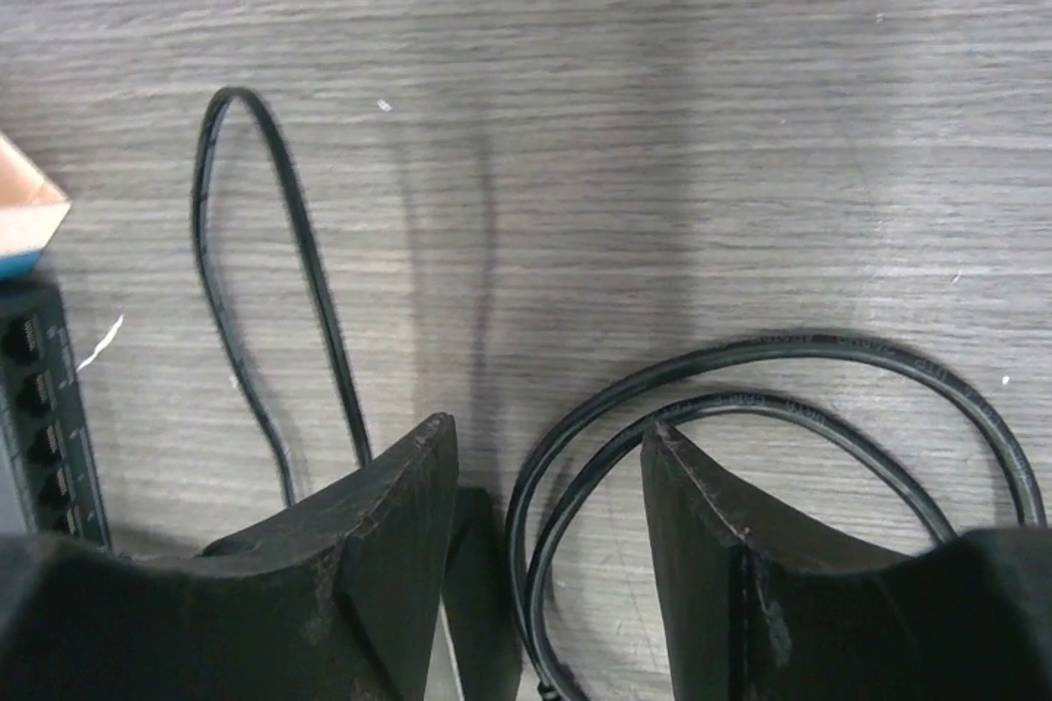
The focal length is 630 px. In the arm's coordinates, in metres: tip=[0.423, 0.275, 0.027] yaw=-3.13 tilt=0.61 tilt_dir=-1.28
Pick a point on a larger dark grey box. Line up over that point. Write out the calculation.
Larger dark grey box: pixel (24, 488)
Where the gripper would land: (556, 417)
Gap right in the image ~ -0.145 m
Gap up in the image ~ -0.024 m
Image right, in the arm's axes = (cos(yaw), sin(yaw)) = (cos(-3.13), sin(-3.13)) = (-1.000, -0.012)
Image up, in the arm's axes = (-sin(yaw), cos(yaw)) = (0.012, -1.000)
Move = gap right * image right + gap up * image up = -0.145 * (-1.000, -0.012) + (-0.024) * (0.012, -1.000) = (0.145, 0.026) m
Goal = tip + move = (0.423, 0.275) + (0.145, 0.026) = (0.568, 0.301) m
Distance to move = sqrt(0.145**2 + 0.026**2) = 0.147 m
Lined up to begin with (within 0.02 m)? 0.147 >= 0.02, so no
